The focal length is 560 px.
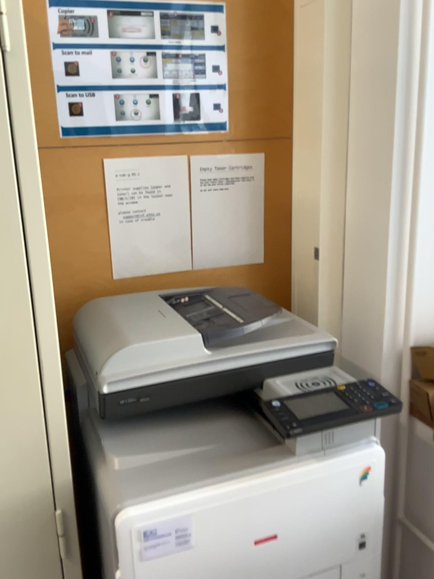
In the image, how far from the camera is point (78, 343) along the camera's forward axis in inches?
43.8

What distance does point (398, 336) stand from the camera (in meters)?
1.25

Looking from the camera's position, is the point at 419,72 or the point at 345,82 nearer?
the point at 419,72

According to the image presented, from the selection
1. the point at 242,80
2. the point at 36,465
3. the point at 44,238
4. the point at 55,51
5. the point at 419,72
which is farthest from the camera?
the point at 242,80

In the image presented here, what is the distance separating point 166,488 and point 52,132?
2.70 feet

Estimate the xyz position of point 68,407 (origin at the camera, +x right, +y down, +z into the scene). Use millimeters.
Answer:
(-294, 233, 1110)

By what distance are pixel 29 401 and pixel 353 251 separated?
784 millimetres

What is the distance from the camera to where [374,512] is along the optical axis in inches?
41.0

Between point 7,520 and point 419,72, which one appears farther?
point 419,72

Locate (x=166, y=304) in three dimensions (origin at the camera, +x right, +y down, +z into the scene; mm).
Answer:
(-109, 32, 1195)

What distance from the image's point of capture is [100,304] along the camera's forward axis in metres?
1.18

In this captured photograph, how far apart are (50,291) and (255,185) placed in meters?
0.77

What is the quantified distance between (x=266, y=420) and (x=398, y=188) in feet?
1.78

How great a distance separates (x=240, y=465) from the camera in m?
0.94

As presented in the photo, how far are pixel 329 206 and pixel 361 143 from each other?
0.16 m

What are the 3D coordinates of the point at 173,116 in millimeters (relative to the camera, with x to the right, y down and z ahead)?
(-105, -420, 1351)

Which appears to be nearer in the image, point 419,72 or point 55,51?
point 419,72

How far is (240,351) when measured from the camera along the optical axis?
1.06m

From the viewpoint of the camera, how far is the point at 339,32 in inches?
47.6

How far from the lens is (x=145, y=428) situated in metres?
1.06

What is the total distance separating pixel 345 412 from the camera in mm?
917

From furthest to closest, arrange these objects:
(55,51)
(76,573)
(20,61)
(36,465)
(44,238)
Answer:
(55,51) > (76,573) > (36,465) > (44,238) > (20,61)

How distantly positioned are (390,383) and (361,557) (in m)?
0.40
